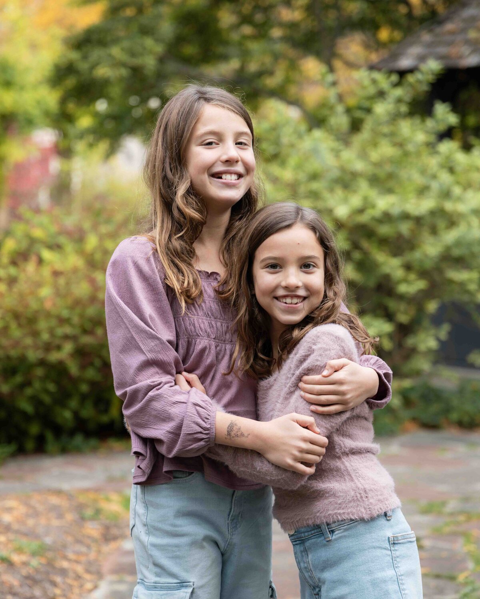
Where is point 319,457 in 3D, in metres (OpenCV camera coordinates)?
(0.18, 0.35, 1.64)

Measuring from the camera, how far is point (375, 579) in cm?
165

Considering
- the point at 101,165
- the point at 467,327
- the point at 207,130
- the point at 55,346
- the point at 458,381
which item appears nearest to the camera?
the point at 207,130

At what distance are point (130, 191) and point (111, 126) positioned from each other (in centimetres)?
92

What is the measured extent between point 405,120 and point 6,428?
427cm

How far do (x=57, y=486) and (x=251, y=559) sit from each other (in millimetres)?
3168

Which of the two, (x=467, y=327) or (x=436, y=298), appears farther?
(x=467, y=327)

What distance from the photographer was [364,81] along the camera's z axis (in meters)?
6.42

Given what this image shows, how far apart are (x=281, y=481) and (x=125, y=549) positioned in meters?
2.38

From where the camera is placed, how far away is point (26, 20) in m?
16.3

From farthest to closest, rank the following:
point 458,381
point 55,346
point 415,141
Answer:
point 458,381
point 415,141
point 55,346

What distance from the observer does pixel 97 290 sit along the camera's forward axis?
5.51m

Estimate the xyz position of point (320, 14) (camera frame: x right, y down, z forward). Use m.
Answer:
(1.04, -3.67, 9.49)

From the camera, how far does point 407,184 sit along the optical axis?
19.9ft

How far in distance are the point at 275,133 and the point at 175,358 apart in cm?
501

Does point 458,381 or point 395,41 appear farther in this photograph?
point 395,41

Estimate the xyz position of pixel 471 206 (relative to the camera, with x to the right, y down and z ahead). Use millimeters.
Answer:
(1824, -735, 5805)

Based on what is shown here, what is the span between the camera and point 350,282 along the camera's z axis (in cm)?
626

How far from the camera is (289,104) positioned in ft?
32.2

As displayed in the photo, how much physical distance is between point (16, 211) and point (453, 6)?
5.81m

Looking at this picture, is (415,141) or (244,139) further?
(415,141)

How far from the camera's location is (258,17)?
10.0m

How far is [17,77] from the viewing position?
16.4 m
